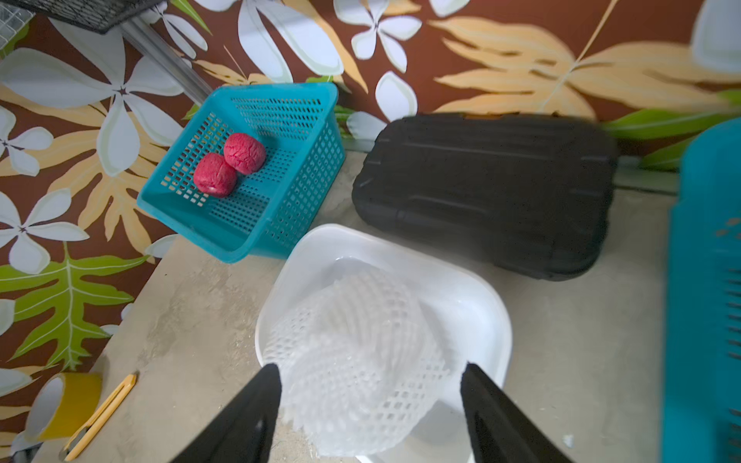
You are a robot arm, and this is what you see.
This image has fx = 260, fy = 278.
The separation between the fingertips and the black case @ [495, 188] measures 8.3 inches.
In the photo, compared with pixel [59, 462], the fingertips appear higher.
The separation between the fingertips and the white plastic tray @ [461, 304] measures 7.9 inches.
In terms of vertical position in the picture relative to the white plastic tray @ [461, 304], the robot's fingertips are further down.
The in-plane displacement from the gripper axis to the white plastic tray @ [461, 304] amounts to 3.7 inches right and 3.8 inches down.
